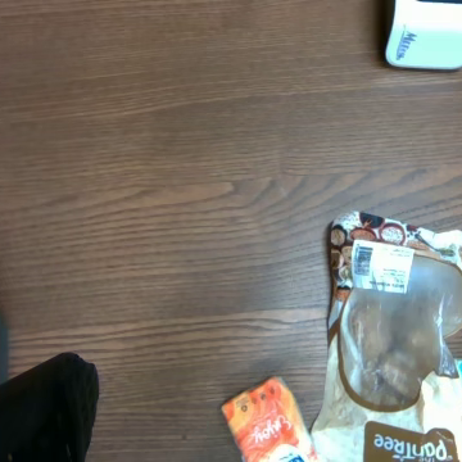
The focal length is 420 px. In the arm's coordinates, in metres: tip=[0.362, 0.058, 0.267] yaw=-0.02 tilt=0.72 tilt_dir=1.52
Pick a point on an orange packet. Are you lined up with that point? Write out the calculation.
Orange packet: pixel (261, 412)
Going straight down, the gripper lands at: (279, 354)
Offset right in the image ≈ -0.014 m
Offset up in the image ≈ -0.043 m
Image right, in the arm's axes = (cos(yaw), sin(yaw)) = (cos(-0.02), sin(-0.02)) = (1.000, -0.020)
Image up, in the arm's axes = (-sin(yaw), cos(yaw)) = (0.020, 1.000)
Move = offset right · image right + offset up · image up = -0.014 · (1.000, -0.020) + (-0.043) · (0.020, 1.000) = (-0.015, -0.043) m
Goal = tip + move = (0.362, 0.058) + (-0.015, -0.043) = (0.347, 0.015) m
Distance to move = √((-0.015)² + (-0.043)²) = 0.046 m
Lined up (within 0.02 m)? 0.046 ≥ 0.02, so no
